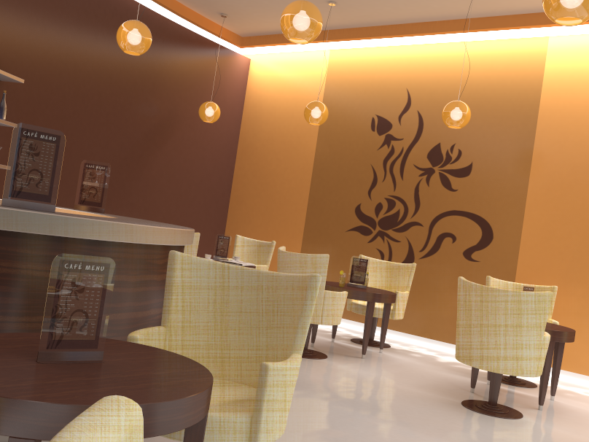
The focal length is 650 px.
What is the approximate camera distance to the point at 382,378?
18.8ft

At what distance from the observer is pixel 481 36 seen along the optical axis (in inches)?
312

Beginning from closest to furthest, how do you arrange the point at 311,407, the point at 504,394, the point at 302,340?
1. the point at 302,340
2. the point at 311,407
3. the point at 504,394

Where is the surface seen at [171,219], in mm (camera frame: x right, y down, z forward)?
(-1768, -16, 9311)

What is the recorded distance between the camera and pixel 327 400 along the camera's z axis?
4.71 m

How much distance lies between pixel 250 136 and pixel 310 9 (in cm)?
583

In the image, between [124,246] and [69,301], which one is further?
[124,246]

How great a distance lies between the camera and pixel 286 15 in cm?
440

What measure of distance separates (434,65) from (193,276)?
20.6ft

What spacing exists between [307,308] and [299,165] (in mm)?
6880

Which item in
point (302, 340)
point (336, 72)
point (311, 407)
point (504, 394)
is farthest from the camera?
point (336, 72)

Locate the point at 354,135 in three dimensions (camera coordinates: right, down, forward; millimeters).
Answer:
(839, -1196, 9015)

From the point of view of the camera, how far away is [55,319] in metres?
1.99

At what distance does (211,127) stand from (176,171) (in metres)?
0.97

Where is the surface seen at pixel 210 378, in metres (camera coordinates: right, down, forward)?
(-0.27, 0.50, 2.08)

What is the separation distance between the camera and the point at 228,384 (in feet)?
9.48

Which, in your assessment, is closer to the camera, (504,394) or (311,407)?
(311,407)

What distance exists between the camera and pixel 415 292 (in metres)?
8.25

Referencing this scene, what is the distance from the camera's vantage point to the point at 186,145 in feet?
30.8

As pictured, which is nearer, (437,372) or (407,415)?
(407,415)

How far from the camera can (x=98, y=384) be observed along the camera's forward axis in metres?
1.82

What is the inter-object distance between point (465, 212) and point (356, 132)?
77.8 inches

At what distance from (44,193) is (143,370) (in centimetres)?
154
